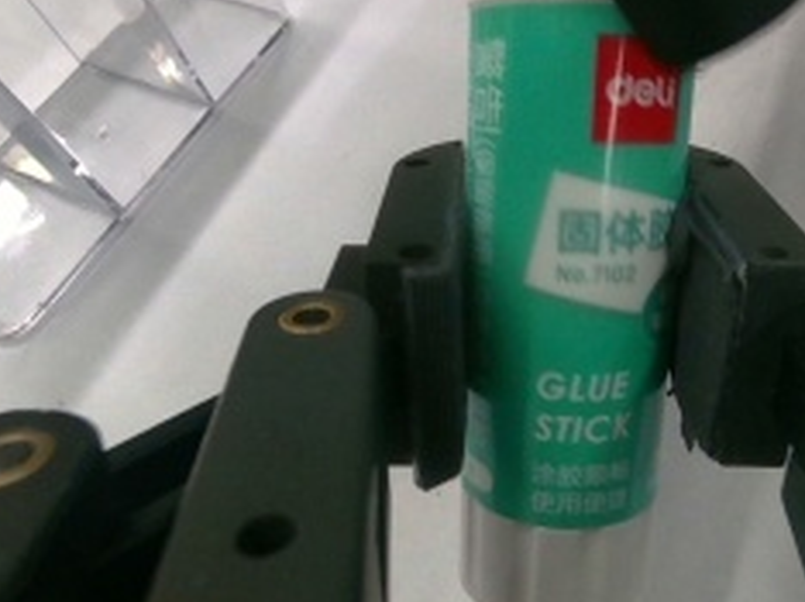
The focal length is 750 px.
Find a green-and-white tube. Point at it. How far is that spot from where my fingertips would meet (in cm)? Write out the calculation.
Where the fingertips would meet: pixel (542, 246), depth: about 10.8 cm
Green-and-white tube: pixel (583, 108), depth: about 8.3 cm
Ahead = object depth - fingertip depth = 8.3 - 10.8 = -2.5 cm
Right of the fingertips: about 0.3 cm
Down from the fingertips: about -1.4 cm
Straight-line distance = sqrt(ahead^2 + right^2 + down^2) = sqrt((-2.5)^2 + 0.3^2 + (-1.4)^2) = 2.9 cm
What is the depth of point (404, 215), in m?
0.09
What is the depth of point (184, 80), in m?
0.21
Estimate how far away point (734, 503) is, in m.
0.14
